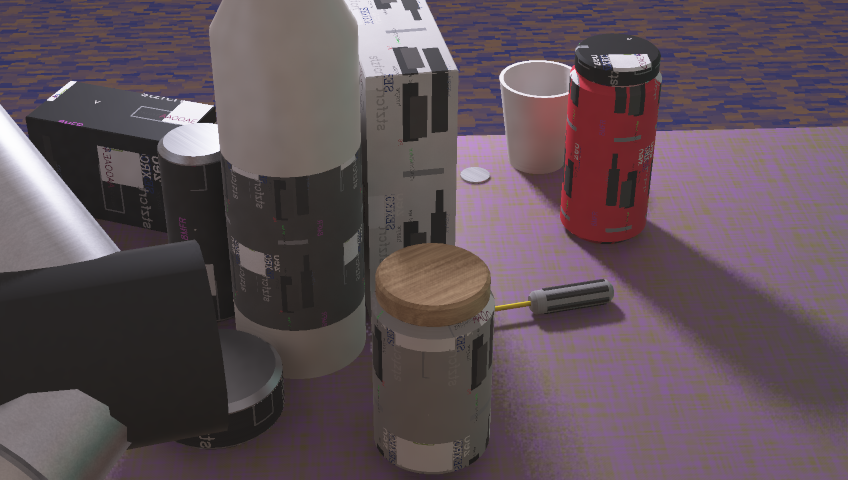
(1) Depth of the screwdriver near (x=566, y=297) from the viewer (mm)?
Solution: The image puts the screwdriver near (x=566, y=297) at a depth of 944 mm.
(2) Give an estimate of the distance between the screwdriver near (x=566, y=297) and the jar near (x=610, y=137). (Unit: mm)
Solution: The 3D distance between the screwdriver near (x=566, y=297) and the jar near (x=610, y=137) comes to 121 mm.
(3) Checking: how far is the coin near (x=475, y=175) from my camera right now (mm)?
Solution: The distance from the camera to the coin near (x=475, y=175) is 1107 mm.
(4) Tell me the distance from the viewpoint to the box near (x=405, y=130). (Unit: mm)
Solution: The estimated depth of the box near (x=405, y=130) from the camera is 861 mm.
